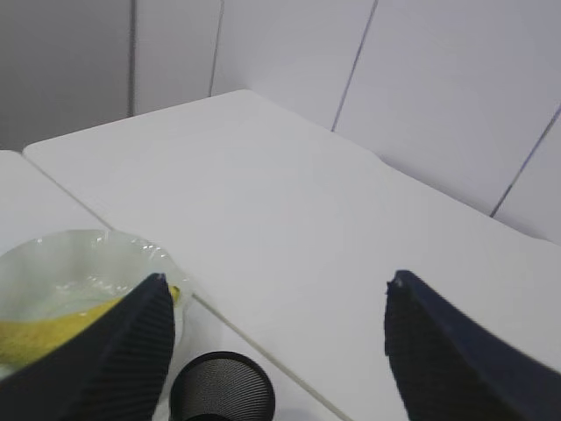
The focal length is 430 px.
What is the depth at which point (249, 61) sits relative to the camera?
3.764 feet

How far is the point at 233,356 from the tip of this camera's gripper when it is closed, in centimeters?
28.7

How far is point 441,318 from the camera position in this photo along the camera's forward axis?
0.090 meters

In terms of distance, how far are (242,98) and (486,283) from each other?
0.722m

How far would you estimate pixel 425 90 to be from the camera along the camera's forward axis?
2.900ft

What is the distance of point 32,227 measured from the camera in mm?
596

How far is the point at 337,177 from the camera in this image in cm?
88.6

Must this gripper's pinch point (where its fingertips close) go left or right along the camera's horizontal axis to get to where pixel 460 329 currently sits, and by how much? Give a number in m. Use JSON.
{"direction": "right", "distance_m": 0.037}

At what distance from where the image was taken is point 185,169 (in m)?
0.796

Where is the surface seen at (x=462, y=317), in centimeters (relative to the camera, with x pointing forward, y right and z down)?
(9.2, 3.8, 2.6)

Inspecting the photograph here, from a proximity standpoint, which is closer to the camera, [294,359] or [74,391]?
[74,391]

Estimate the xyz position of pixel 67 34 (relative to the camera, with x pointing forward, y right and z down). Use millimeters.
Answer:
(1213, -602, -445)

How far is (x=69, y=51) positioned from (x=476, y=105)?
42.99 inches

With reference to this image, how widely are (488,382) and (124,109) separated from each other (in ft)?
5.214

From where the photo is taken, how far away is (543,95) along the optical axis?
75.9 centimetres

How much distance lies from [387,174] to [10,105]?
1.019 metres

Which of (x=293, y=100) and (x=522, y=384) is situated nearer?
(x=522, y=384)

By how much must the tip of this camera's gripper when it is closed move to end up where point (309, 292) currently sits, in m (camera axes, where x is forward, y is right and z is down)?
(0.483, 0.040, 0.113)

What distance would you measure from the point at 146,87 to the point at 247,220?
0.943 m

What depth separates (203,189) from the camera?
2.471 feet

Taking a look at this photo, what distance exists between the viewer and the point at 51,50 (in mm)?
1197

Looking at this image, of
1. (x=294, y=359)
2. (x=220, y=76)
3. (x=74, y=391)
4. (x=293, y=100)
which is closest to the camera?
(x=74, y=391)

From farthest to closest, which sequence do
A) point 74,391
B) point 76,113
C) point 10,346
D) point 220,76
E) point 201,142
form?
1. point 76,113
2. point 220,76
3. point 201,142
4. point 10,346
5. point 74,391

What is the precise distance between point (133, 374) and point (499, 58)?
85.8 centimetres

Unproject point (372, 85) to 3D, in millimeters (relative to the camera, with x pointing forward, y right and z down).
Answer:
(951, 198, -239)

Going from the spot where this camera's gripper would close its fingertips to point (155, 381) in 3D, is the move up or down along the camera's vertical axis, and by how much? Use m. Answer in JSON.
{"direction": "down", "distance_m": 0.019}

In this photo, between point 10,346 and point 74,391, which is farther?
point 10,346
